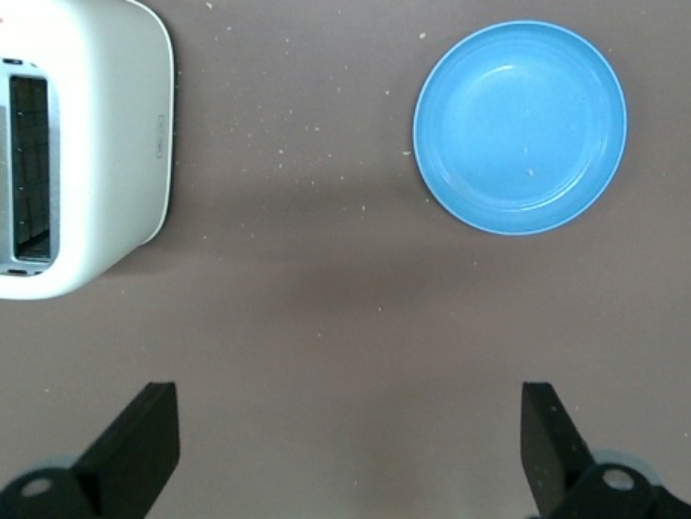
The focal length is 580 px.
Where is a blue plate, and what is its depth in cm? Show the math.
Pixel: (522, 108)
Edges: (520, 21), (520, 234)
Span in pixels = 234 - 21 = 213 px
Actual span ≈ 19.9 cm
Depth = focal length * actual span / span in pixels = 580 * 19.9 / 213 = 54.2 cm
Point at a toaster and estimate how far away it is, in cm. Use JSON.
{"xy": [69, 62], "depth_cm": 38.0}
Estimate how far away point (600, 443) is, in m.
0.63
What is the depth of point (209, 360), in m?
0.60
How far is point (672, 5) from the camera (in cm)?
54.2
